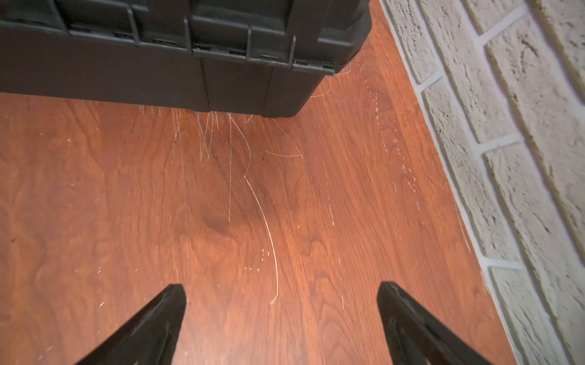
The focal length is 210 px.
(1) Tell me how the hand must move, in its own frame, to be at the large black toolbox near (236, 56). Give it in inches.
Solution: left 1.2; up 3.8; forward 3.2
